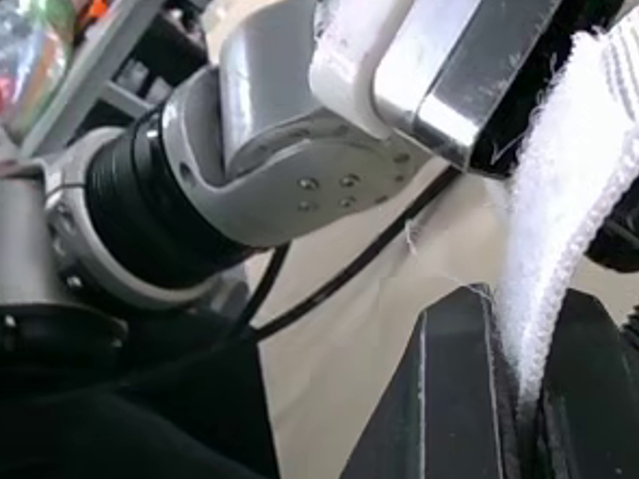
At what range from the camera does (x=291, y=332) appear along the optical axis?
34.1 cm

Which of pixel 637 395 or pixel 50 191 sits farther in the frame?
pixel 50 191

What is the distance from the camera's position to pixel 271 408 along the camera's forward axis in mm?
327

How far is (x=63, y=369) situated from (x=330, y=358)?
9.0cm

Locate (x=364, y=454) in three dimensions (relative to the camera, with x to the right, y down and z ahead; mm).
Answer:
(4, 18, 69)

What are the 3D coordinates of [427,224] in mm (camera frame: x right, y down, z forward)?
(39, -5, 300)

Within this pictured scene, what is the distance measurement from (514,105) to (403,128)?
0.02m

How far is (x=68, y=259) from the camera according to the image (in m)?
0.28

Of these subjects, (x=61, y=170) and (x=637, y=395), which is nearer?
(x=637, y=395)

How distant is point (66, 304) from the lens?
28.4 centimetres

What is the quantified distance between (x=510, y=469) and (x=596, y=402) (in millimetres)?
11

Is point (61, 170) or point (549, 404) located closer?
point (549, 404)

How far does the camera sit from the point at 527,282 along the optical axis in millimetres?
75

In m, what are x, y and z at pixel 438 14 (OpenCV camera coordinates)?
(0.019, -0.035, 0.130)

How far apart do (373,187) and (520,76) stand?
109 mm

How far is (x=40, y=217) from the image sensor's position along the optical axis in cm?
29.3

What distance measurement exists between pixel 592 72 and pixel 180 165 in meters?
0.17

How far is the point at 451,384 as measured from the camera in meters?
0.07

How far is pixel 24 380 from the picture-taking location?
297 millimetres

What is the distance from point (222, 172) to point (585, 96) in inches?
6.53

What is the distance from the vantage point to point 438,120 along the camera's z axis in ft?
0.43
